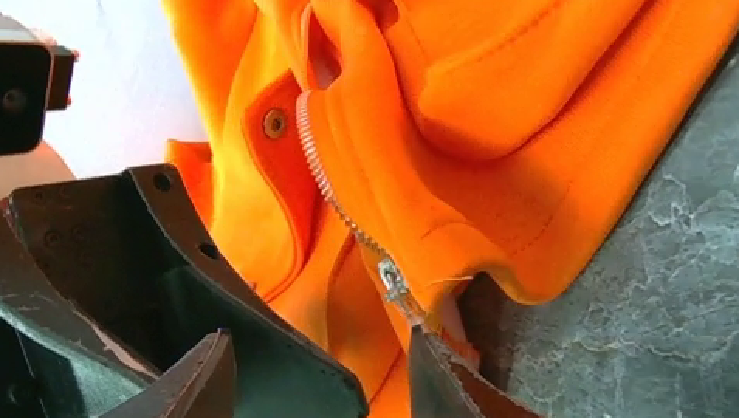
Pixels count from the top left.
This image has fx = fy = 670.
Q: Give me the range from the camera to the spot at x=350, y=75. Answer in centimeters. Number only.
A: 22.5
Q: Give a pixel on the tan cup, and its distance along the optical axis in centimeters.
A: not in view
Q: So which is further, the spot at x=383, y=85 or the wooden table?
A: wooden table not found
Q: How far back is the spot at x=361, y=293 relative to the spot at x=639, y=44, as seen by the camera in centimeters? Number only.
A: 7.7
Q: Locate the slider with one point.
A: x=392, y=276
